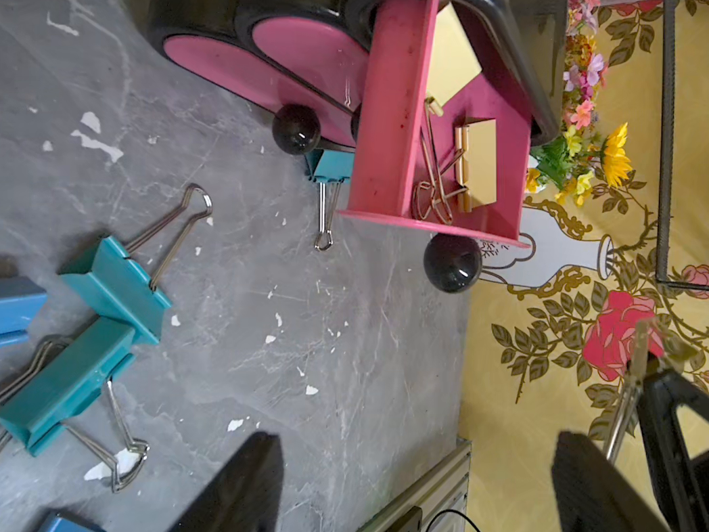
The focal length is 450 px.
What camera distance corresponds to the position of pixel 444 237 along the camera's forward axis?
9.02 inches

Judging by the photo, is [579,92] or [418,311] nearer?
[579,92]

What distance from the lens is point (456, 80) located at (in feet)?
0.681

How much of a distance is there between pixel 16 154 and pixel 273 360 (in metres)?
0.199

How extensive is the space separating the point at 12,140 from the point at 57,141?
0.054 feet

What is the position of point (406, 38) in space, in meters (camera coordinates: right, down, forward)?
(0.020, -0.077, 0.154)

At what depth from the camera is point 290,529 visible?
1.269ft

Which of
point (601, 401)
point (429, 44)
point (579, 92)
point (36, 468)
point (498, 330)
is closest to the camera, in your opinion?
point (429, 44)

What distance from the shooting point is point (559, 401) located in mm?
705

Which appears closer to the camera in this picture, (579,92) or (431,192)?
(431,192)

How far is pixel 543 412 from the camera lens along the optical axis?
2.351 ft

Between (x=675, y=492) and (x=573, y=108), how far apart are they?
0.399 m

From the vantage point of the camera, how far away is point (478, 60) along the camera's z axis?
215mm

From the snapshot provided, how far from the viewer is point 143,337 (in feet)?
0.785

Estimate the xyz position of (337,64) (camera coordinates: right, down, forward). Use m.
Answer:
(-0.007, -0.091, 0.211)

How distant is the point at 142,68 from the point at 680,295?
2.341 ft

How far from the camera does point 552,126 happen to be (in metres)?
0.254

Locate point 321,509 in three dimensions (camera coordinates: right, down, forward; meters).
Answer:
(-0.024, 0.190, 0.421)

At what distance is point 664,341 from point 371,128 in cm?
66.7

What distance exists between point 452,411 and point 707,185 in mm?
493

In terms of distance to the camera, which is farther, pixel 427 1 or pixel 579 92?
pixel 579 92

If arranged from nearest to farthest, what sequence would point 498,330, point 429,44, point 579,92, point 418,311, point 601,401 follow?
point 429,44 → point 579,92 → point 418,311 → point 601,401 → point 498,330

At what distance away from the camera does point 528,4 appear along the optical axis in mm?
177
